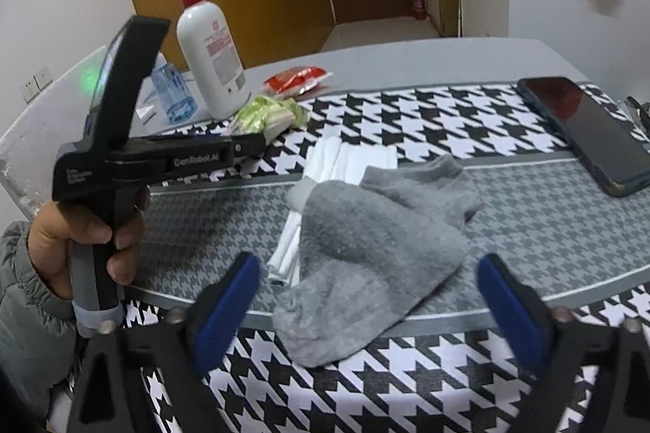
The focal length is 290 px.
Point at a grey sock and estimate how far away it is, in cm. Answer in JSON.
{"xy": [379, 244], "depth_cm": 12.9}
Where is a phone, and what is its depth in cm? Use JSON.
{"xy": [604, 141], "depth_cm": 17.7}
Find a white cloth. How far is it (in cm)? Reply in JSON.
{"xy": [332, 160], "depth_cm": 20.7}
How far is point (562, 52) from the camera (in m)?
1.025
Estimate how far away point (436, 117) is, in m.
0.250
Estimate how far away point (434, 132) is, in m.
0.234
